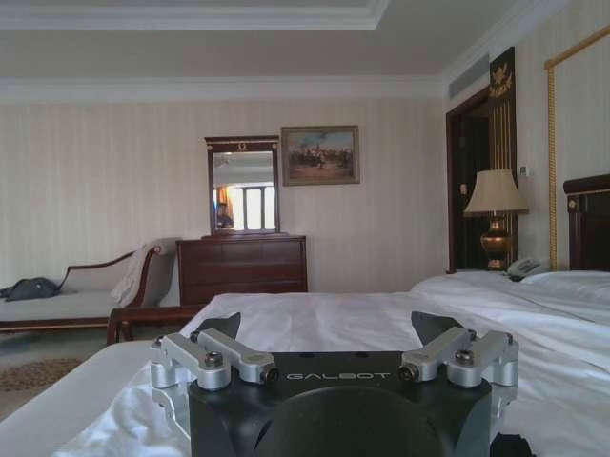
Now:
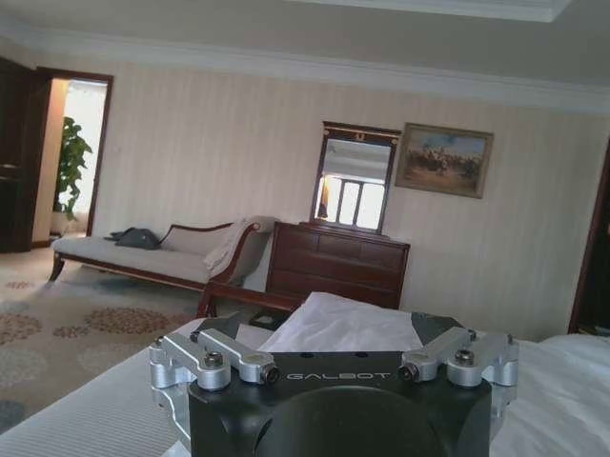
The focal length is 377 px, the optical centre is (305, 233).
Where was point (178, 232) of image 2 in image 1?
[77, 273]
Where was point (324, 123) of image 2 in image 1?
[205, 139]
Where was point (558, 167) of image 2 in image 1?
[414, 145]
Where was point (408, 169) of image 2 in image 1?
[292, 169]
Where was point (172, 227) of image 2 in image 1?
[70, 269]
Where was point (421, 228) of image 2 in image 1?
[315, 219]
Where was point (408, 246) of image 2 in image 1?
[304, 237]
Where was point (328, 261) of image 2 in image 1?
[235, 267]
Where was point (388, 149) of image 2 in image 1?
[270, 153]
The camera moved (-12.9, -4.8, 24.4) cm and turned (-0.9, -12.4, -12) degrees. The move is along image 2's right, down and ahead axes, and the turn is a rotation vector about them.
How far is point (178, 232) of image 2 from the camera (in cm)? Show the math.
Match in image 1: (77, 273)
Lens distortion: small
Without the rotation = (77, 273) rotated by (0.9, 12.4, 12) degrees = (174, 228)
Disparity in x = 174 - 178 = -4 px, too small to triangulate
Depth ≈ 380.3 cm
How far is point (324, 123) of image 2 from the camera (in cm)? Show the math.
Match in image 1: (205, 139)
Lens distortion: small
Without the rotation = (205, 139) rotated by (0.9, 12.4, 12) degrees = (310, 125)
Disparity in x = 310 - 324 = -14 px
Pixels from centre = 310 - 305 = 5 px
Depth = (focal length * move right - pixels from centre * move ahead) / disparity = (377 * (-12.9) - 5 * 24.4) / (-14) = (-4863.3 - 122) / (-14) = -4985.3 / (-14) = 356.1 cm
